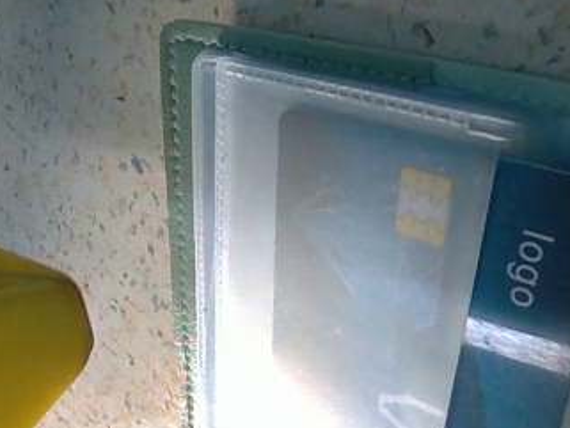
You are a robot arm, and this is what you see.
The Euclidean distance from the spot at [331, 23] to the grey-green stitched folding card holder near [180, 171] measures 4.8 centimeters.
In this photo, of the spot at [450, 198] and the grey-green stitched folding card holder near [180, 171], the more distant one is the grey-green stitched folding card holder near [180, 171].
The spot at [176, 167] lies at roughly 15.0 centimeters from the camera.
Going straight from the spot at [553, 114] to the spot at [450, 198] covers 1.8 centimeters.
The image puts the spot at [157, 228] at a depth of 17.3 centimeters.
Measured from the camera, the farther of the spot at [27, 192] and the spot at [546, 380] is the spot at [27, 192].
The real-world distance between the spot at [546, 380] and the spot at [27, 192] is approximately 16.4 centimeters.
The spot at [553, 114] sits 9.6 centimeters from the camera.
